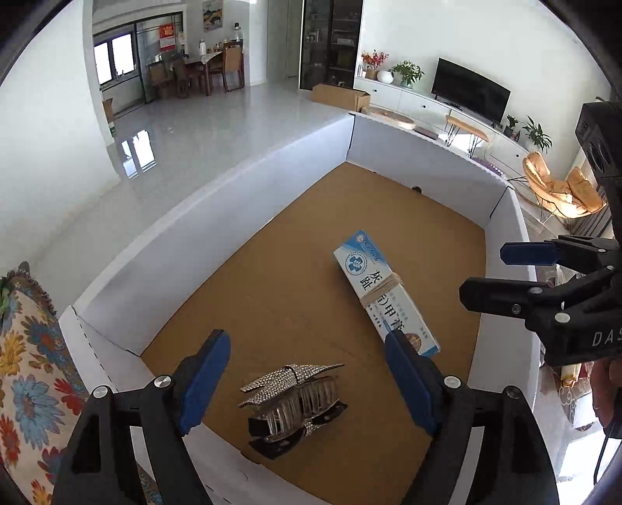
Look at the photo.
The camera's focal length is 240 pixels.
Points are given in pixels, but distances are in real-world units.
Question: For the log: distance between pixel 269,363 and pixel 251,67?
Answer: 461.8 cm.

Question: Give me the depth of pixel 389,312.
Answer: 20.4 cm.

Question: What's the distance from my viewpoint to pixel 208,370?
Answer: 8.2 cm.

